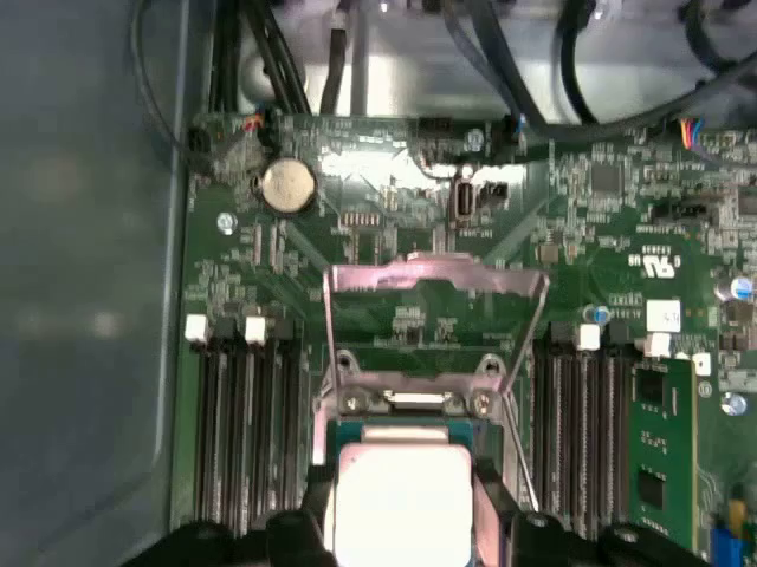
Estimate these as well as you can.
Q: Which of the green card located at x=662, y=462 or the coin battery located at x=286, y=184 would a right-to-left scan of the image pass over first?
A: The green card
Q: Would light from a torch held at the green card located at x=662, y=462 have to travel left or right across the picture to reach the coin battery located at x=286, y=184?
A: Left
